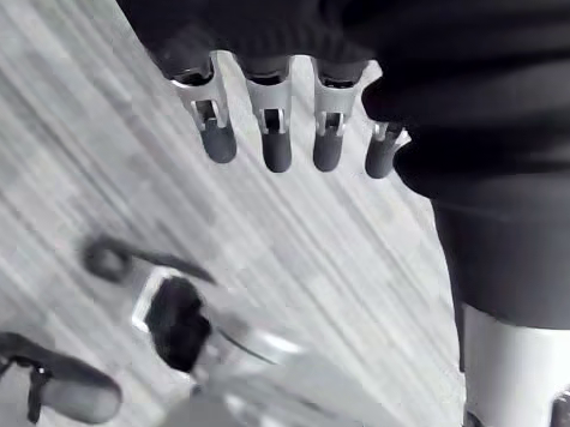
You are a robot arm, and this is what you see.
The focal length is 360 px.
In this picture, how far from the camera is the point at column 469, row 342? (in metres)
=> 0.097 meters
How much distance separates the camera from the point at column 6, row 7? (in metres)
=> 0.580 meters
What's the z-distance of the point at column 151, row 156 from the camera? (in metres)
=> 0.608 meters
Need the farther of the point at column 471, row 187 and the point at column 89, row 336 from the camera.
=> The point at column 89, row 336
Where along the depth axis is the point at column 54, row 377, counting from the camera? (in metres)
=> 0.550 meters
